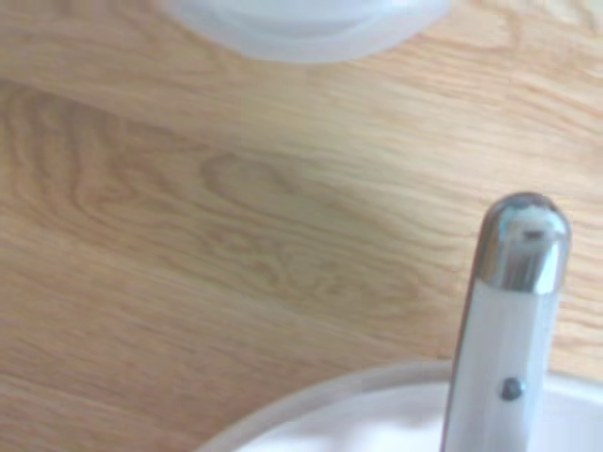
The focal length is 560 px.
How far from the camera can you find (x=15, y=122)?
0.215 metres

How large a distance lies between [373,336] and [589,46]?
151 mm

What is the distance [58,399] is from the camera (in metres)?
0.193

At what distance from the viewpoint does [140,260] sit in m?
0.206

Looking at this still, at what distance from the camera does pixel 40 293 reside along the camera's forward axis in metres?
0.201

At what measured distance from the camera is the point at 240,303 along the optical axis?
0.204 meters

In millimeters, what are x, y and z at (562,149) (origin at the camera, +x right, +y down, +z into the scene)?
(100, -32, 226)

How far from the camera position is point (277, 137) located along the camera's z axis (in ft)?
0.724

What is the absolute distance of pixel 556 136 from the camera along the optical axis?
22.7 cm

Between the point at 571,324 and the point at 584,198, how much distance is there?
0.050 meters

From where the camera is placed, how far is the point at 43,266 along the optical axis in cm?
20.3

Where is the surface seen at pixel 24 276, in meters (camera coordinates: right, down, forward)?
(-0.101, 0.017, 0.202)

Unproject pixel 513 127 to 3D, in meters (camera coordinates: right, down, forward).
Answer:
(0.082, -0.041, 0.227)

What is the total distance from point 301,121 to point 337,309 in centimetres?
7.5

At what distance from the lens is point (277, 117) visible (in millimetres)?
223

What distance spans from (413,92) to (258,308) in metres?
0.106

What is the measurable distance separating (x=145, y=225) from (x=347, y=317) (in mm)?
82

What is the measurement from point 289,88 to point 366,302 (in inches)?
3.54
